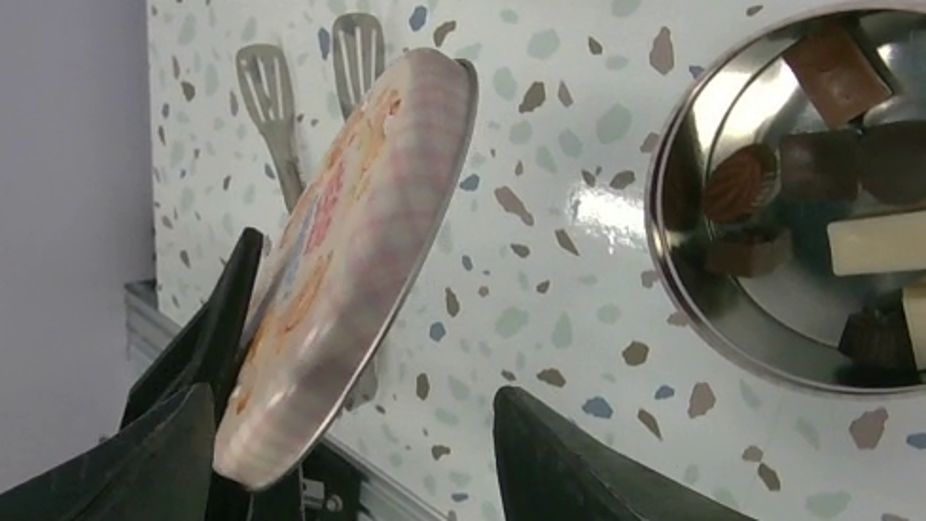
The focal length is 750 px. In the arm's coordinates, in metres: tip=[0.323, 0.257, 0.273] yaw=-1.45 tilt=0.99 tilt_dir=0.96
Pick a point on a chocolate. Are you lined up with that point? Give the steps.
Chocolate: at (839, 78)
Spot straight below the gripper: (808, 243)
Offset right in the picture ≈ 0.008 m
Offset up in the picture ≈ 0.067 m
Picture right, in the arm's axes = (cos(yaw), sin(yaw)) = (cos(-1.45), sin(-1.45)) = (0.121, -0.993)
Picture up, in the arm's axes = (-sin(yaw), cos(yaw)) = (0.993, 0.121)
Move = offset right × picture right + offset up × picture up = 0.008 × (0.121, -0.993) + 0.067 × (0.993, 0.121) = (0.067, 0.000) m
Target = tip + move = (0.323, 0.257) + (0.067, 0.000) = (0.390, 0.257) m
Length of the move = √(0.067² + 0.000²) = 0.067 m
Lined up (within 0.02 m)? 0.067 ≥ 0.02, so no
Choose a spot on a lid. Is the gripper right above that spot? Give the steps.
Lid: at (364, 224)
Spot straight below the gripper: (808, 243)
Offset right in the picture ≈ -0.010 m
Offset up in the picture ≈ 0.033 m
Picture right, in the arm's axes = (cos(yaw), sin(yaw)) = (cos(-1.45), sin(-1.45)) = (0.121, -0.993)
Picture up, in the arm's axes = (-sin(yaw), cos(yaw)) = (0.993, 0.121)
Move = offset right × picture right + offset up × picture up = -0.010 × (0.121, -0.993) + 0.033 × (0.993, 0.121) = (0.032, 0.014) m
Target = tip + move = (0.323, 0.257) + (0.032, 0.014) = (0.355, 0.271) m
Length of the move = √(0.032² + 0.014²) = 0.035 m
Lined up (within 0.02 m)? 0.035 ≥ 0.02, so no
